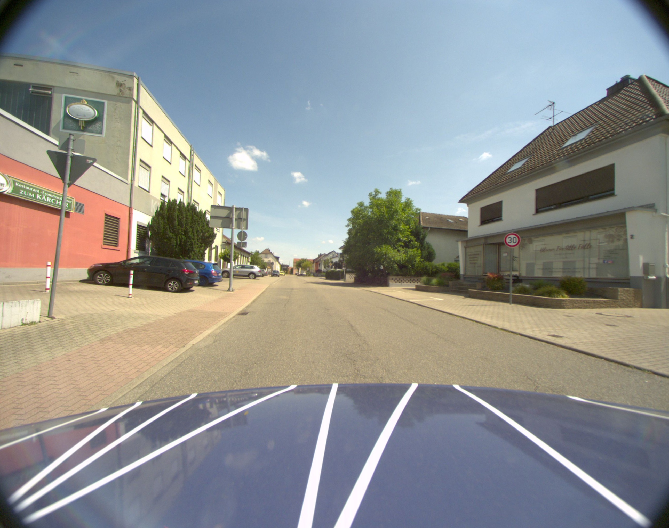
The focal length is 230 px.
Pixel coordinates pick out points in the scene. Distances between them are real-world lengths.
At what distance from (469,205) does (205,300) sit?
1995 centimetres

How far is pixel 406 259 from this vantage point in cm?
2240

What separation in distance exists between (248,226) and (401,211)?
15229 mm

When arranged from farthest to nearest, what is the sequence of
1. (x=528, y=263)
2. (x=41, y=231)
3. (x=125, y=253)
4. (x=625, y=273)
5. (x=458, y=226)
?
(x=458, y=226), (x=528, y=263), (x=125, y=253), (x=625, y=273), (x=41, y=231)

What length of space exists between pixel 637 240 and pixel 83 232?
22.8 metres

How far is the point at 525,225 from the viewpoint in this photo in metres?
14.6

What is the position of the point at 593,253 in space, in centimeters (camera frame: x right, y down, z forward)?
(1186, -61, 1082)

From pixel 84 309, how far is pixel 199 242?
9899 millimetres

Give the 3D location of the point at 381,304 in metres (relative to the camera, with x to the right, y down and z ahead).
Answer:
(2.16, 1.75, 10.99)

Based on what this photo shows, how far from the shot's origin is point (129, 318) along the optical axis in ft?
20.7

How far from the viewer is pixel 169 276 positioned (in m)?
10.1

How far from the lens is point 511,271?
15.4m

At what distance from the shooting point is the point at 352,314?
8241mm

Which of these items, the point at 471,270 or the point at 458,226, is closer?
the point at 471,270

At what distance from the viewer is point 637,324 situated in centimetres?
656

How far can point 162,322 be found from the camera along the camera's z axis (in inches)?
248

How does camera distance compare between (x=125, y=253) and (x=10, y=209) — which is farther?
(x=125, y=253)

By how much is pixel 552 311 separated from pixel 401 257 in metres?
13.9

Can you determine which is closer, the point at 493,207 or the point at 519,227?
the point at 519,227

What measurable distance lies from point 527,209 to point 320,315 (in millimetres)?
14864

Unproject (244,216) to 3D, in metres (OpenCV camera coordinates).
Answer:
(-5.17, -2.86, 13.32)

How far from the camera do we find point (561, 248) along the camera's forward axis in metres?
12.1

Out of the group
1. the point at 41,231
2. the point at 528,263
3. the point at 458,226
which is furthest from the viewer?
the point at 458,226
